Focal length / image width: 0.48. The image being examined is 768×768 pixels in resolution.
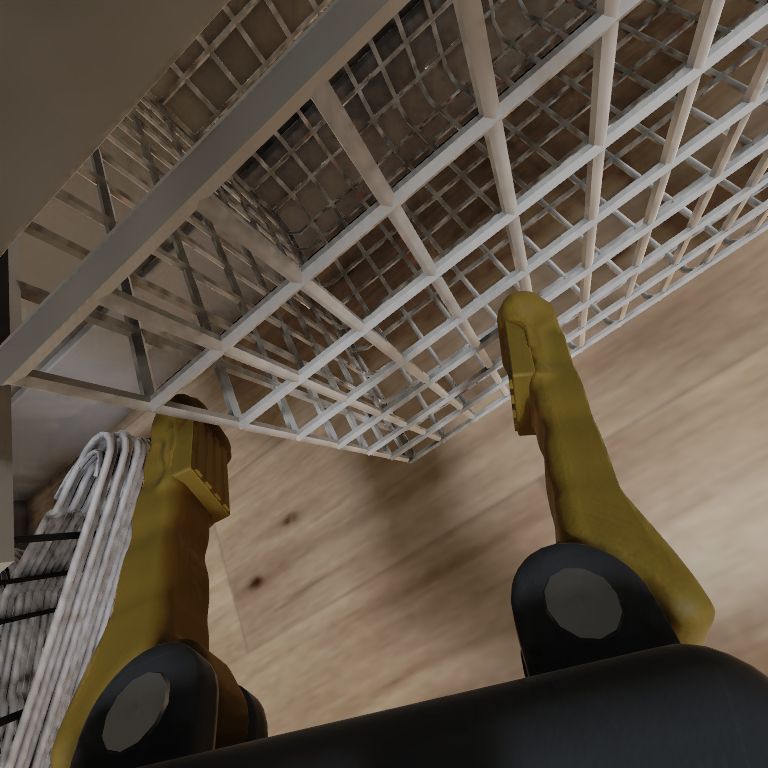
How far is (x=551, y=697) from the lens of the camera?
3.6cm

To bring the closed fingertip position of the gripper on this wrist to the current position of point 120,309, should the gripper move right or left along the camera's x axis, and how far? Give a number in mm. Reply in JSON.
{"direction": "left", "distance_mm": 42}

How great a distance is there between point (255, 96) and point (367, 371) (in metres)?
0.27

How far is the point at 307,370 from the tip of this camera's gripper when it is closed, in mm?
18

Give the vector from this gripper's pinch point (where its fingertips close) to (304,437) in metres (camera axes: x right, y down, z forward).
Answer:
(-0.023, 0.025, 0.028)

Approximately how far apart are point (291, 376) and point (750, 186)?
213 mm

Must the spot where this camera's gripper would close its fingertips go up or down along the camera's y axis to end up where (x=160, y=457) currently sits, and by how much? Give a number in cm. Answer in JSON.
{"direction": "down", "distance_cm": 2.3}

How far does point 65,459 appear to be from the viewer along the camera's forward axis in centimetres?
62.0

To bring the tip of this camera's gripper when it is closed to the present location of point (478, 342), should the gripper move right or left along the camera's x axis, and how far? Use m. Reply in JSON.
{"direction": "right", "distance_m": 0.051}

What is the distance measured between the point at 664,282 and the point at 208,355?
0.804 ft

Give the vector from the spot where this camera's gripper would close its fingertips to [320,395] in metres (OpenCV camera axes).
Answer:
(-0.065, 0.016, 0.321)

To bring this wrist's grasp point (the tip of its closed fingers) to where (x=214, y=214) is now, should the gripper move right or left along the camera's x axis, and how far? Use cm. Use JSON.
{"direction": "left", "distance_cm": 2.0}

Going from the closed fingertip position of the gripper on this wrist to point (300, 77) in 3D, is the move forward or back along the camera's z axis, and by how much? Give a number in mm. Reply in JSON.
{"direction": "back", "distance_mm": 77}

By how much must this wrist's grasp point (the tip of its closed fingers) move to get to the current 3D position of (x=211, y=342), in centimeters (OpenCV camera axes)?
(-3.2, -0.8, -4.0)

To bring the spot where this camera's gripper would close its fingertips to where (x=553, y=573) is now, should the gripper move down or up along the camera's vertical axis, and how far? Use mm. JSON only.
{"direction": "down", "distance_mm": 29}

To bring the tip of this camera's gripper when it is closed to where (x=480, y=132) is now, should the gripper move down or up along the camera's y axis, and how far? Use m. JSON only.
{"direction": "up", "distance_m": 0.051}

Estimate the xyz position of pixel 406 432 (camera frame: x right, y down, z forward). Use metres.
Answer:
(0.023, 0.050, 0.398)

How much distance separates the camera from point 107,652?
66mm

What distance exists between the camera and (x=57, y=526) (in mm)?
469

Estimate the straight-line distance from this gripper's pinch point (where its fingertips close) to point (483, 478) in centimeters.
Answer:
25.7
